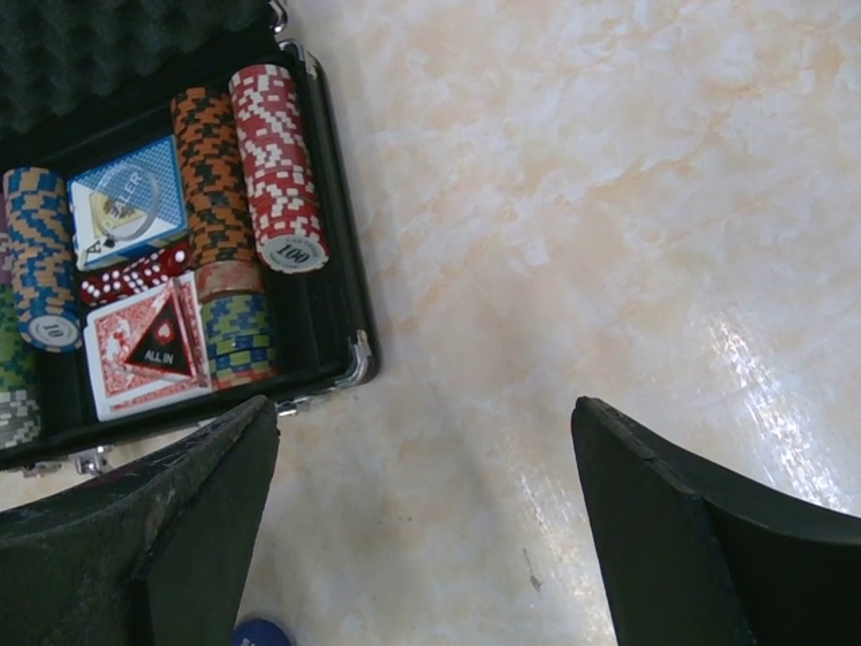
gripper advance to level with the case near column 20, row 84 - 27 cm
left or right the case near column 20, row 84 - left
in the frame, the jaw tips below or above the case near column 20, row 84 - below
